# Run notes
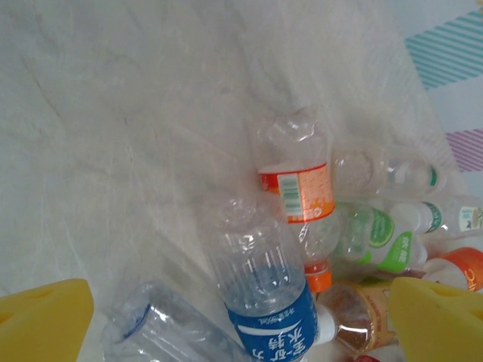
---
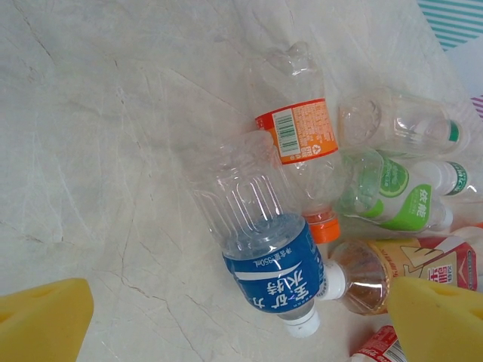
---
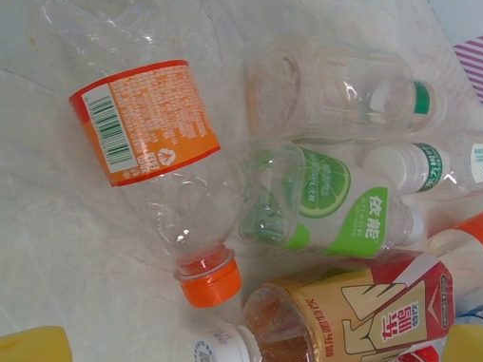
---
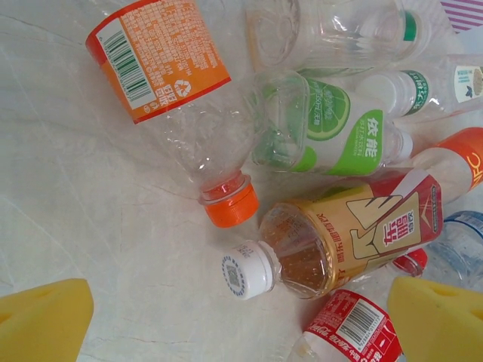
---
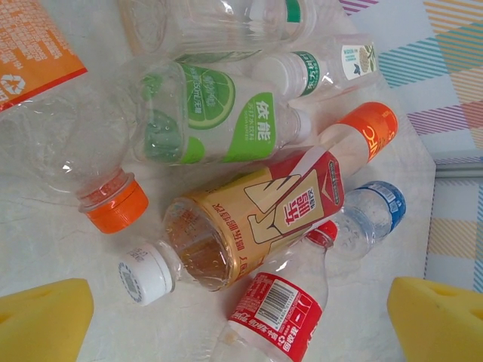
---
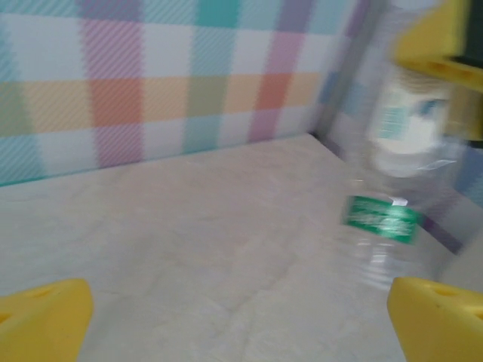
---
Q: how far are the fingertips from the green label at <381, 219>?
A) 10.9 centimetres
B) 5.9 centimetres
A
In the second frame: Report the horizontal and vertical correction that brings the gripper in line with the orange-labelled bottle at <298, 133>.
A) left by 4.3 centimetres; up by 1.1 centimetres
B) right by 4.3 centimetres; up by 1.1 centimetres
B
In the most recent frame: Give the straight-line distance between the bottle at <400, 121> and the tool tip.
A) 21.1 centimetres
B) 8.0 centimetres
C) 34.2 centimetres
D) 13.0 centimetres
D
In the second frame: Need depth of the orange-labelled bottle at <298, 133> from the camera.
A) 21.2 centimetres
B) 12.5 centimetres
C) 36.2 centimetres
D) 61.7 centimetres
A
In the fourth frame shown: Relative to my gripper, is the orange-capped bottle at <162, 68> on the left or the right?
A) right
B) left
B
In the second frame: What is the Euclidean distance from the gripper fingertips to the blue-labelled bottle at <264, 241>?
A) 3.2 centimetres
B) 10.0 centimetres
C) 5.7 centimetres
B
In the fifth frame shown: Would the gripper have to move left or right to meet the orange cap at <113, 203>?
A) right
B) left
B
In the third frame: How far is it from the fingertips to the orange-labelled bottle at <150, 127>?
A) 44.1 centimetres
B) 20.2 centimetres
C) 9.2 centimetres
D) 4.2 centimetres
C
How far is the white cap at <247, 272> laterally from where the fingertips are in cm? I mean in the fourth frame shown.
Right by 0.5 centimetres.
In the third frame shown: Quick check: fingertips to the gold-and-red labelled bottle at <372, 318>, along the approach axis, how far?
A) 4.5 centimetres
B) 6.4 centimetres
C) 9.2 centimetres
C
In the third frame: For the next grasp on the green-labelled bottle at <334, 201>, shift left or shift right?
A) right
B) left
A
